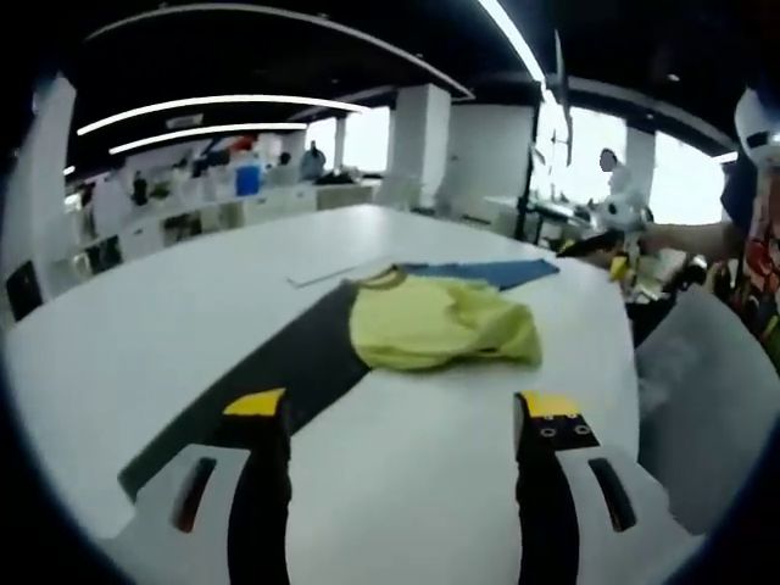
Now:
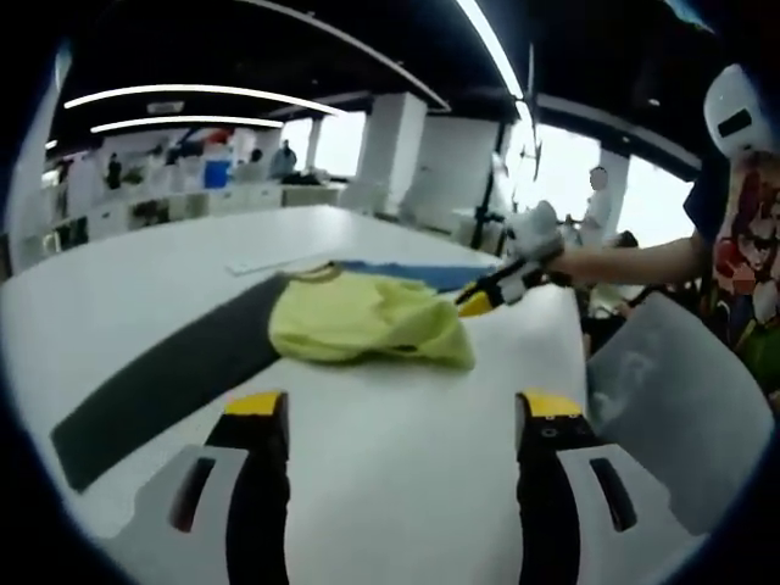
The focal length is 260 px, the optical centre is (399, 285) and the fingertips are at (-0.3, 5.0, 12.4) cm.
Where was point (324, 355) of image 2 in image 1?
[414, 363]
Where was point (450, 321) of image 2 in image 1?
[526, 321]
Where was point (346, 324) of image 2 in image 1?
[428, 331]
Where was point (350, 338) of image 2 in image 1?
[437, 344]
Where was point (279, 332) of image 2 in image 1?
[363, 343]
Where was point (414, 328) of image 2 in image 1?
[497, 331]
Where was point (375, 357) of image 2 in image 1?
[461, 361]
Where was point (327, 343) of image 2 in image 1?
[414, 351]
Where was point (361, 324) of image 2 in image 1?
[443, 330]
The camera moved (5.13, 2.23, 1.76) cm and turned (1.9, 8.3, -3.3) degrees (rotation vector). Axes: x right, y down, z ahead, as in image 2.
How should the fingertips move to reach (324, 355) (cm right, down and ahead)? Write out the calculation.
Match in image 1: (414, 363)
Lens distortion: too large to triangulate
Depth by eye ≈ 25.7 cm
Right of the camera ≈ -7.8 cm
Down from the camera ≈ 7.3 cm
From the fingertips = (right, down, depth) − fingertips = (-7.8, 7.3, 25.7) − (-0.3, 5.0, 12.4) = (-7.5, 2.3, 13.3) cm
Would closing now pinch that exact spot? no
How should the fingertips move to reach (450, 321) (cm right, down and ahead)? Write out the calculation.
Match in image 1: (526, 321)
Lens distortion: too large to triangulate
Depth by eye ≈ 28.6 cm
Right of the camera = (x − centre x) × depth / focal length = (450 − 399) × 28.6 / 260 = 5.6 cm
Down from the camera = (y − centre y) × depth / focal length = (321 − 285) × 28.6 / 260 = 4.0 cm
From the fingertips = (right, down, depth) − fingertips = (5.6, 4.0, 28.6) − (-0.3, 5.0, 12.4) = (5.9, -1.0, 16.2) cm
Would closing now pinch that exact spot? no
